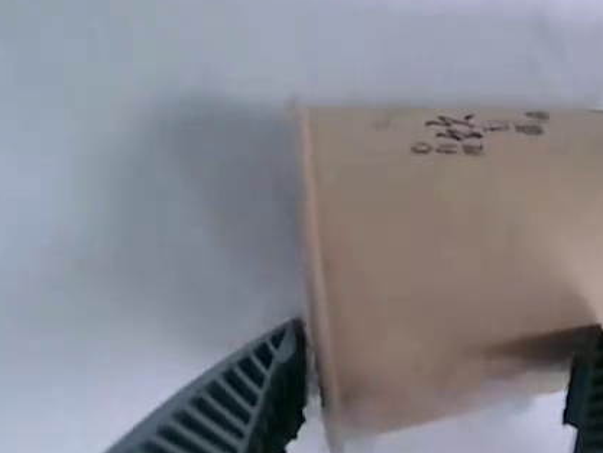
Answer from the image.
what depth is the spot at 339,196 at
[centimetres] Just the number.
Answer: 11.9
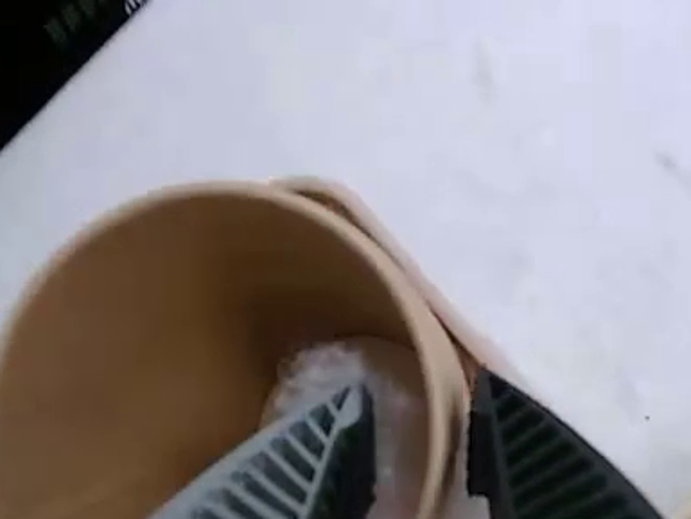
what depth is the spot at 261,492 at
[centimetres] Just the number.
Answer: 10.7
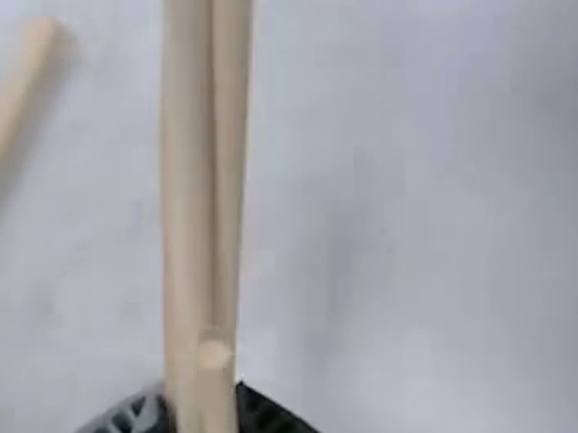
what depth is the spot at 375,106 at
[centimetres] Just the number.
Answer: 14.4
